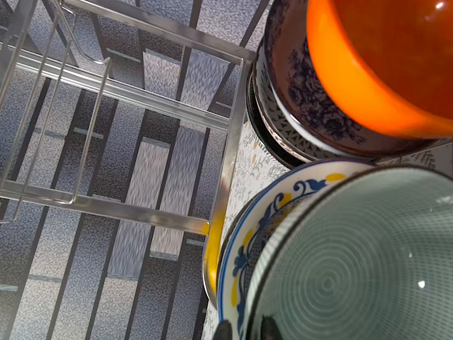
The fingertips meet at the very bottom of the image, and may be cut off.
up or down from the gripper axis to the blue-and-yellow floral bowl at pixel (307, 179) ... Up.
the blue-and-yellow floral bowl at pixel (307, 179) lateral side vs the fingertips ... Right.
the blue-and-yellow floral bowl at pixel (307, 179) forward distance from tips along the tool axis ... 6.4 centimetres.
